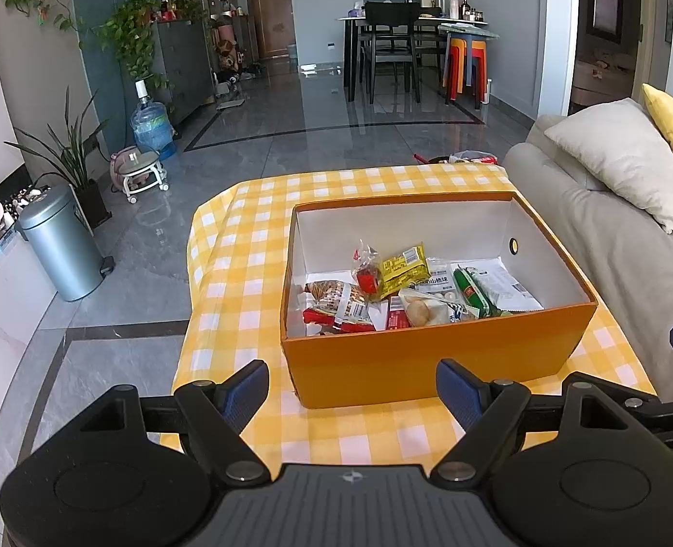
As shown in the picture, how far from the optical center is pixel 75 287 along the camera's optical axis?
1.14 meters

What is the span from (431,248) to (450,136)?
1877mm

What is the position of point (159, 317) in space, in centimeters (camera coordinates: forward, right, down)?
(105.9, -57.2, 13.7)

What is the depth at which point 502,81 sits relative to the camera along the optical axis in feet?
7.78

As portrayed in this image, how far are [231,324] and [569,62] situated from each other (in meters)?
2.55

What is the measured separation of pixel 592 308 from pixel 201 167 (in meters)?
2.13

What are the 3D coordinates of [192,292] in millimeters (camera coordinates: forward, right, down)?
(700, -295, 39)

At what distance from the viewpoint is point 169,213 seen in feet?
5.21

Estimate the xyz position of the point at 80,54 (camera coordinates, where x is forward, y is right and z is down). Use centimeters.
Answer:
(150.9, -161.4, -136.4)

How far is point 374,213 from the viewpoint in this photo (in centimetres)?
45.3

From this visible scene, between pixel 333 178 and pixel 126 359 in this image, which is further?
pixel 126 359

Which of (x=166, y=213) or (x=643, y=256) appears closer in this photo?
(x=643, y=256)

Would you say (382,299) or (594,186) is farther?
(594,186)

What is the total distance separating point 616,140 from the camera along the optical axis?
2.021ft

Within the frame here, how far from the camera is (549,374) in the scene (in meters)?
0.35

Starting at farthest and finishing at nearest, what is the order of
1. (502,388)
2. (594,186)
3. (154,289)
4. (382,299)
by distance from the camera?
1. (154,289)
2. (594,186)
3. (382,299)
4. (502,388)

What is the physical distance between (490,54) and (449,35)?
1.475 feet

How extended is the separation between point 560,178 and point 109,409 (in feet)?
3.18

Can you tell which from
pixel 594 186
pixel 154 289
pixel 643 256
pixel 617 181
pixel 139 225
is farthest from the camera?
pixel 139 225

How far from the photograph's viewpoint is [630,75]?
2416 millimetres

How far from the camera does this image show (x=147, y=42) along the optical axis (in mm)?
1936

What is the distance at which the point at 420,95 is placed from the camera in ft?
9.43

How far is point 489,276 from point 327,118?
235.2 cm
